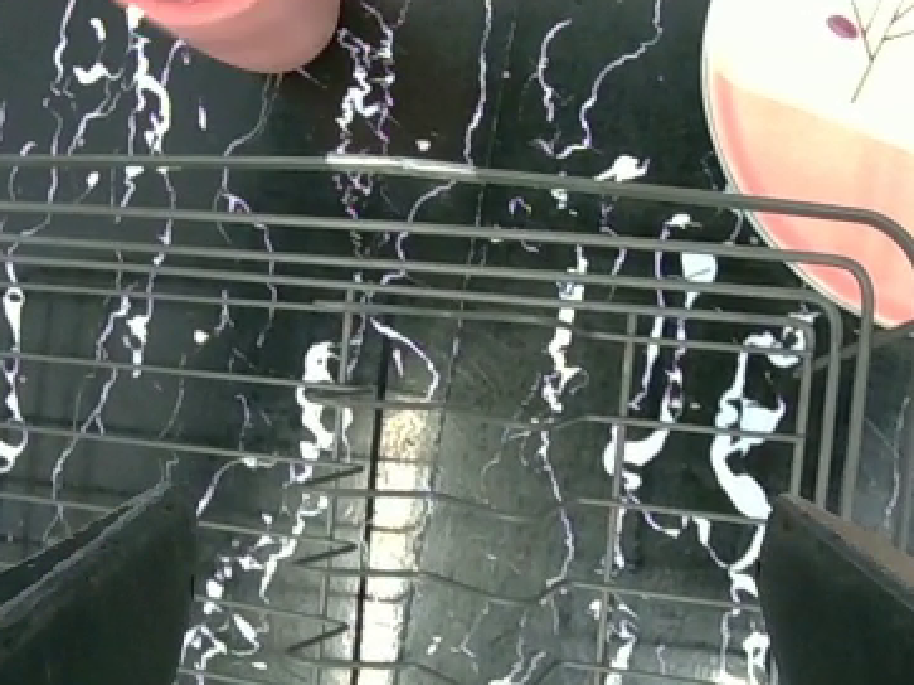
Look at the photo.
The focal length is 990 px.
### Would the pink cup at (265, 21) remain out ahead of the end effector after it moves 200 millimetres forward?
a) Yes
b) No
a)

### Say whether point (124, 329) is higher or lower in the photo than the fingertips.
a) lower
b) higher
b)

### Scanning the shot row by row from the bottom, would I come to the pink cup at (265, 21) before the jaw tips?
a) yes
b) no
b)

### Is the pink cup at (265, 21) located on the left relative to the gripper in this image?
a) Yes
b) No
a)

